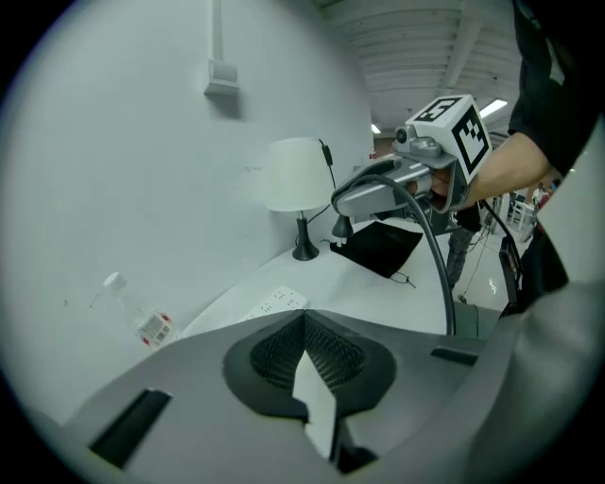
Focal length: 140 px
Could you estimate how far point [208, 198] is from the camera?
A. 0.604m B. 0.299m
B
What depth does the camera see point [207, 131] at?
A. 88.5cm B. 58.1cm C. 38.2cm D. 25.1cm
D
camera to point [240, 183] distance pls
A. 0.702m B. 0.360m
B
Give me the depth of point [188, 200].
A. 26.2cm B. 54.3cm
A
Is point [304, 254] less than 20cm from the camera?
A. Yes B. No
B
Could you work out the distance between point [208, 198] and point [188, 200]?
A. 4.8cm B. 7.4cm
A
